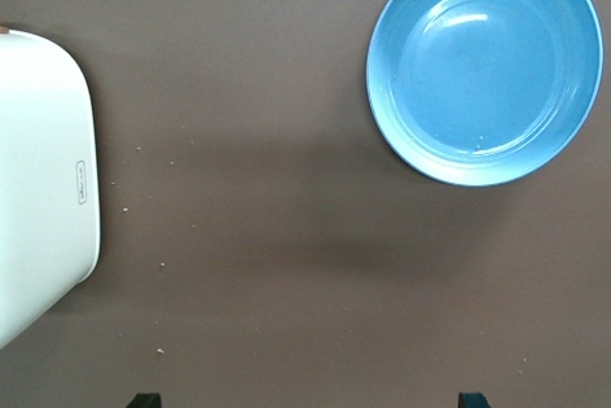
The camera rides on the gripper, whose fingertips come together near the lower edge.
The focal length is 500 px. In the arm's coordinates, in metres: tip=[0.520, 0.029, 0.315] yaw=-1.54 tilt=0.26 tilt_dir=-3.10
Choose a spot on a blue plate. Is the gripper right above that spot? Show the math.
Blue plate: at (487, 49)
Spot straight below the gripper: (330, 161)
Gap right in the picture ≈ 0.138 m
Gap up in the picture ≈ 0.096 m
Picture right, in the arm's axes = (cos(yaw), sin(yaw)) = (cos(-1.54), sin(-1.54)) = (0.031, -1.000)
Picture up, in the arm's axes = (-sin(yaw), cos(yaw)) = (1.000, 0.031)
Move = gap right · picture right + gap up · picture up = 0.138 · (0.031, -1.000) + 0.096 · (1.000, 0.031) = (0.100, -0.135) m
New position = tip + move = (0.520, 0.029) + (0.100, -0.135) = (0.620, -0.106) m
Length of the move = √(0.100² + (-0.135)²) = 0.168 m
Lined up (within 0.02 m)? 0.168 ≥ 0.02, so no
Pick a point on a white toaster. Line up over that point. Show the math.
White toaster: at (12, 220)
Spot straight below the gripper: (330, 161)
Gap right in the picture ≈ -0.213 m
Gap up in the picture ≈ -0.001 m
Picture right, in the arm's axes = (cos(yaw), sin(yaw)) = (cos(-1.54), sin(-1.54)) = (0.031, -1.000)
Picture up, in the arm's axes = (-sin(yaw), cos(yaw)) = (1.000, 0.031)
Move = gap right · picture right + gap up · picture up = -0.213 · (0.031, -1.000) + (-0.001) · (1.000, 0.031) = (-0.008, 0.213) m
New position = tip + move = (0.520, 0.029) + (-0.008, 0.213) = (0.512, 0.242) m
Length of the move = √((-0.008)² + 0.213²) = 0.213 m
Already lined up (within 0.02 m)? 0.213 ≥ 0.02, so no
